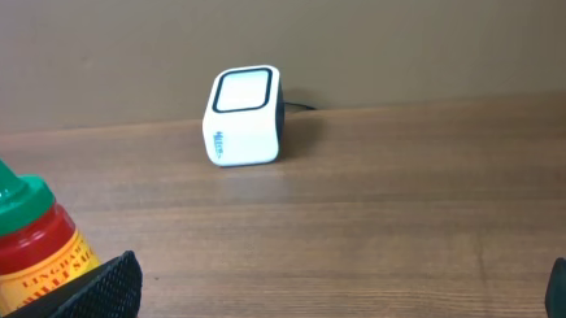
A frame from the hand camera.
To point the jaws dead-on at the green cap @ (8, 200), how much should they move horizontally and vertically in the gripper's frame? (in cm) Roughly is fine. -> In gripper coordinates, pointing the fingers straight at the green cap @ (8, 200) calls for a shift of 16cm to the left and 5cm down.
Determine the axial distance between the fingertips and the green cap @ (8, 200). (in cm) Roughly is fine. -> The approach depth from the fingertips to the green cap @ (8, 200) is about 10cm.
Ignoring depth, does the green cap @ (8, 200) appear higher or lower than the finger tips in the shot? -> The green cap @ (8, 200) is higher in the shot.
